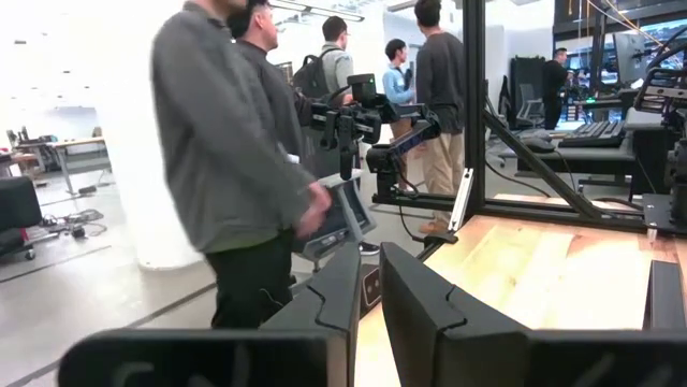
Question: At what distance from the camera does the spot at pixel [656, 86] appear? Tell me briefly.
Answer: Looks like 46.5 centimetres.

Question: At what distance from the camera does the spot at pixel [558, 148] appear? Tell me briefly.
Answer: Looks like 109.3 centimetres.

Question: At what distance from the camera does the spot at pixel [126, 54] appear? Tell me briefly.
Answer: Looks like 212.2 centimetres.

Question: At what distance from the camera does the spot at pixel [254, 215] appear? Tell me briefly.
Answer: Looks like 76.2 centimetres.

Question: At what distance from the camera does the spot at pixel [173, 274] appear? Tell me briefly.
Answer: Looks like 236.8 centimetres.

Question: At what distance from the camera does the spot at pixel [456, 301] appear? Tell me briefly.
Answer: Looks like 6.8 centimetres.

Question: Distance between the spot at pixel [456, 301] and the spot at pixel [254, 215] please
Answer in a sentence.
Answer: The distance is about 72.5 centimetres.

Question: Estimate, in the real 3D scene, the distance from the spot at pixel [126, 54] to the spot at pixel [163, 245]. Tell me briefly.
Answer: Somewhere around 127.0 centimetres.

